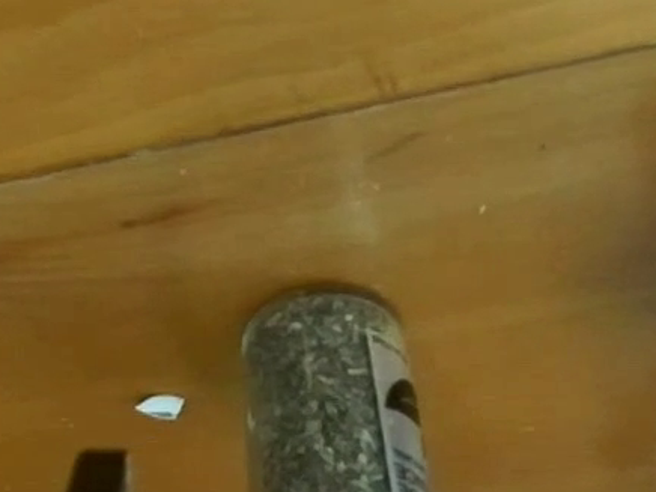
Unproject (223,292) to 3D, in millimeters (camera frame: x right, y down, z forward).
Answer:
(-27, 12, 277)

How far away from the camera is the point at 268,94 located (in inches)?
9.35

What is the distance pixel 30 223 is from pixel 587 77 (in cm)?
12.8

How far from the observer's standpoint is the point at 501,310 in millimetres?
291

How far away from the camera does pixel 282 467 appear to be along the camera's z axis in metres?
0.25

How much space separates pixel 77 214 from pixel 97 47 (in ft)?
0.15

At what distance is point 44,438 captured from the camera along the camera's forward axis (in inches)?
12.25

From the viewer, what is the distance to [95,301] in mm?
276

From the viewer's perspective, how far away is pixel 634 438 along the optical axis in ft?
1.10

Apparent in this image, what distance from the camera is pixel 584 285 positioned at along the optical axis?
0.943ft

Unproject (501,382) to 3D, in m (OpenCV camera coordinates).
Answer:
(0.048, 0.039, 0.312)

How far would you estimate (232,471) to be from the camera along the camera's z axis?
1.083ft

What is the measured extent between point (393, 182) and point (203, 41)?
0.06 metres

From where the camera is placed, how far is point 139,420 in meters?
0.31

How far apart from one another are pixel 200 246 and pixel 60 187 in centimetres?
3.7

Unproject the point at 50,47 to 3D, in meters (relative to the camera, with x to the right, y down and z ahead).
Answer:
(-0.057, -0.040, 0.225)

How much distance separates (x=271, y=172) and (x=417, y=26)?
0.05m

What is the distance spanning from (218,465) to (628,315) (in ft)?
0.41
